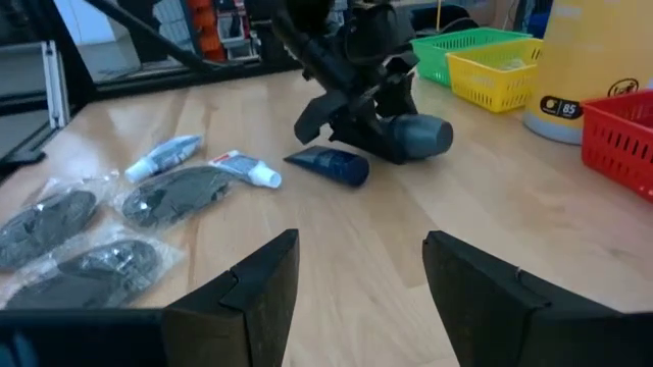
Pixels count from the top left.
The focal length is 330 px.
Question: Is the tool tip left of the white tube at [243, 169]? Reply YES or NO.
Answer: NO

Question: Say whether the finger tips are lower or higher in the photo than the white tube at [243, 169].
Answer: lower

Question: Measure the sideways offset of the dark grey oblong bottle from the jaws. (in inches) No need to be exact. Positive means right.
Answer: 3

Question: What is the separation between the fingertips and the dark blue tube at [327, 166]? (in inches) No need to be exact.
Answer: 8

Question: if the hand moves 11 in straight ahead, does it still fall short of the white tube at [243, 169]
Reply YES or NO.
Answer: NO

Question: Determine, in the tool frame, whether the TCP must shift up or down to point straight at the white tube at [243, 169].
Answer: down

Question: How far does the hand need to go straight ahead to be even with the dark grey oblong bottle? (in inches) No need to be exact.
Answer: 9

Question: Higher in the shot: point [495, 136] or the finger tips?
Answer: point [495, 136]

